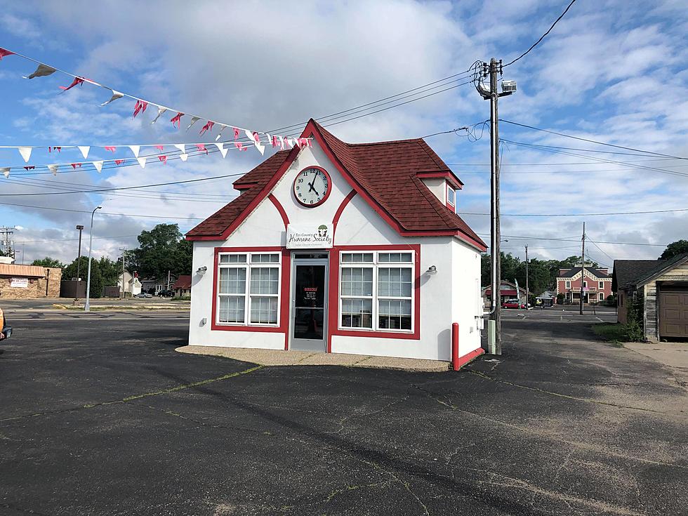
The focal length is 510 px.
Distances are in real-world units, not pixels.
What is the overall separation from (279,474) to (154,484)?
1163 mm

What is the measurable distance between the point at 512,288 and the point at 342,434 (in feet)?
252

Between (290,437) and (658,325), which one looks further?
(658,325)

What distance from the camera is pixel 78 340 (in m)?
17.2

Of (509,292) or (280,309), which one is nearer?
(280,309)

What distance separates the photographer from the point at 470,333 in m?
14.5

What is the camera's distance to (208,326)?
1498 cm

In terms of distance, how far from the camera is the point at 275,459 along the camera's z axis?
18.1ft

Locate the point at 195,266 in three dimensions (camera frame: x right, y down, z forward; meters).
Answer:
(-4.42, 0.25, 15.29)

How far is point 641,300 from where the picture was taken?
22.4 m

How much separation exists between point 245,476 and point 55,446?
8.07 ft

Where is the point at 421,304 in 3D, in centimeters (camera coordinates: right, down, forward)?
(194, 116, 1284)

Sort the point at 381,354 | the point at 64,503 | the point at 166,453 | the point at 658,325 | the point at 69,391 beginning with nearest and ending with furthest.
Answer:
1. the point at 64,503
2. the point at 166,453
3. the point at 69,391
4. the point at 381,354
5. the point at 658,325

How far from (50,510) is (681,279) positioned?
23843 millimetres

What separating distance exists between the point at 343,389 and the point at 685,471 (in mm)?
5260

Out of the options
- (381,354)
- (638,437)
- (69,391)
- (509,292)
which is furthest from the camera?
(509,292)

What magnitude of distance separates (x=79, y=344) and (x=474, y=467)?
1430cm

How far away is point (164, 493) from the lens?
15.1 ft

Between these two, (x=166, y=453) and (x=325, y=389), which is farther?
(x=325, y=389)

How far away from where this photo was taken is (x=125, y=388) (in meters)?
9.14

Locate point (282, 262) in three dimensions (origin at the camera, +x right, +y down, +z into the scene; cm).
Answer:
(-172, 12, 1437)

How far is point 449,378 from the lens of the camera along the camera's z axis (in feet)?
35.3

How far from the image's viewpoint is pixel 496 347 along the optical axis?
50.2 feet
